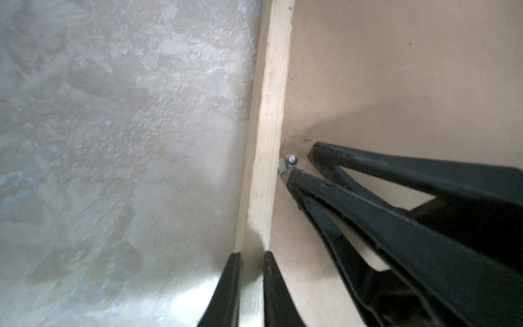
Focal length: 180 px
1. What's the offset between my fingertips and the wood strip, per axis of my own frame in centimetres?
1.1 cm right, 7.6 cm up and 4.3 cm forward
